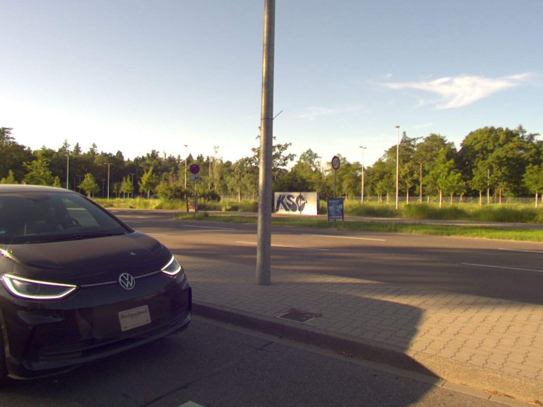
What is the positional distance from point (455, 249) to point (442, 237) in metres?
4.24

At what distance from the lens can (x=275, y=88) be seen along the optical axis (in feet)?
20.5

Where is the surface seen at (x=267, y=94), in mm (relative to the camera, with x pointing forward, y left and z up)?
(6094, 55, 1476)

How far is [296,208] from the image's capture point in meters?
28.9

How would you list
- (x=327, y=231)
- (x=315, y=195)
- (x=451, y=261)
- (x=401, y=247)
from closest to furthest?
(x=451, y=261)
(x=401, y=247)
(x=327, y=231)
(x=315, y=195)

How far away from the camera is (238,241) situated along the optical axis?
43.1ft

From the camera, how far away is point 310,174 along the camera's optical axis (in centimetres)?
5065

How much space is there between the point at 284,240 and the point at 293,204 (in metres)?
15.6

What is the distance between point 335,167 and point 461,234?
5.54 m

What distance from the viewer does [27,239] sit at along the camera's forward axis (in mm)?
4692

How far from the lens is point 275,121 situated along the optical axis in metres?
6.27

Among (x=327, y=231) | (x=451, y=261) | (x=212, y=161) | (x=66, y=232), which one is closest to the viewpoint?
(x=66, y=232)

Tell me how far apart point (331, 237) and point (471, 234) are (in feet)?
16.5

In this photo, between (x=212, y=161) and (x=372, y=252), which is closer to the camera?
(x=372, y=252)

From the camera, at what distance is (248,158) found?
1256 inches

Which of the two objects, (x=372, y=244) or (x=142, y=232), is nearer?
(x=142, y=232)

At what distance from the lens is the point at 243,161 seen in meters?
31.7

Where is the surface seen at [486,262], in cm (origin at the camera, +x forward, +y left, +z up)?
(957, -435, -115)

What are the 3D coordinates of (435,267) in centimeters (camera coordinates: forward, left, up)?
(872, -307, -115)

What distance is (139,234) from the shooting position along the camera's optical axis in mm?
4292

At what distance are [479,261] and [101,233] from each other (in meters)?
8.16

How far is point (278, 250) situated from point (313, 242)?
2.35m

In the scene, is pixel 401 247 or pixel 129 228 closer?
pixel 129 228
